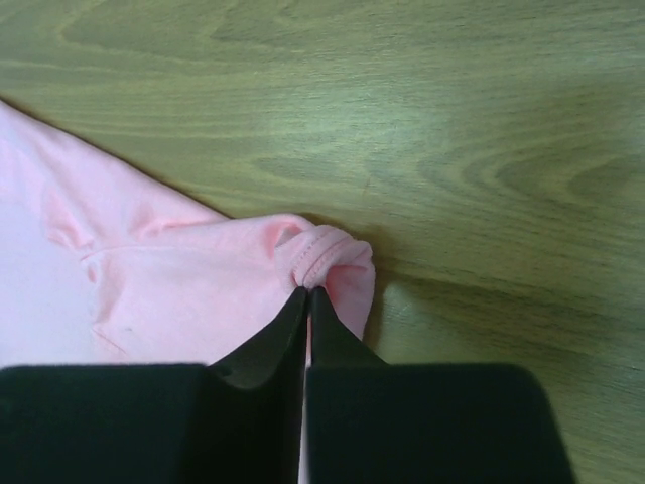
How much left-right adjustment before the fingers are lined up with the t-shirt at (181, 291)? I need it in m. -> Left by 0.079m.
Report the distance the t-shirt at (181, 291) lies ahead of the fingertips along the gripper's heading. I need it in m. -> Roughly 0.049m.
